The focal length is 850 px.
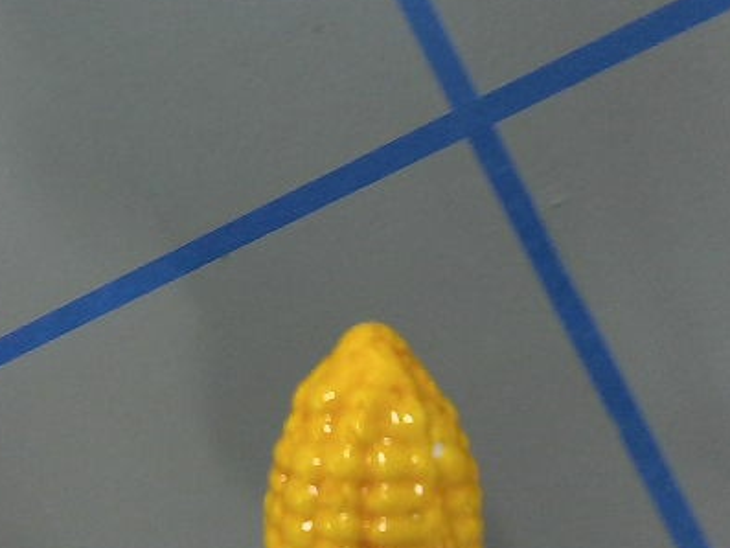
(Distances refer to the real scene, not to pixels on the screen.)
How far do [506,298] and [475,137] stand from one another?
0.06m

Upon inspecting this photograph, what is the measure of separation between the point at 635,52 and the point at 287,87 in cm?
11.5

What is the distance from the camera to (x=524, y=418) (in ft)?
0.97

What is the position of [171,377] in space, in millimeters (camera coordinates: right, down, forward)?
(-73, 39, 317)

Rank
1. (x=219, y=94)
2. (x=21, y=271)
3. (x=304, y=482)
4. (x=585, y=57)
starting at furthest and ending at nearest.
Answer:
1. (x=21, y=271)
2. (x=219, y=94)
3. (x=585, y=57)
4. (x=304, y=482)

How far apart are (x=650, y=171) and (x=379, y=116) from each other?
0.09m

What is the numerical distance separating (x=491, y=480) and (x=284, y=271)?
102mm

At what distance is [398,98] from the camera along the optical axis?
0.29 meters

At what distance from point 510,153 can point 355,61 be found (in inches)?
2.40

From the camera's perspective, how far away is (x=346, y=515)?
14.7cm

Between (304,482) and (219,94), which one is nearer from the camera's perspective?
(304,482)

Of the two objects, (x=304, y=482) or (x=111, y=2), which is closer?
(x=304, y=482)

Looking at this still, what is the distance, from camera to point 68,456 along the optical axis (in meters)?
0.33

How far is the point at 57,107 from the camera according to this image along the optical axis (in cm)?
30.9

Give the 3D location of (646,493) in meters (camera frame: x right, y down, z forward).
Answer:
(0.092, 0.072, 0.294)

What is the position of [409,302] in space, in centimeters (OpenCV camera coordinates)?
(1.5, 1.0, 29.8)

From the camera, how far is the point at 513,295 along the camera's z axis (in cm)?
29.2

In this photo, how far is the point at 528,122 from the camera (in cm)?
28.2

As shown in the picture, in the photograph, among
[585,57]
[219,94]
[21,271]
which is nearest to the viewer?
[585,57]

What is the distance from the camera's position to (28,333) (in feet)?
1.06

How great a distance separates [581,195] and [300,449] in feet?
0.54

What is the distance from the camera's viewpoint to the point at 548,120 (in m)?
0.28

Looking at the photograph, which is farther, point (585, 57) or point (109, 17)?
point (109, 17)
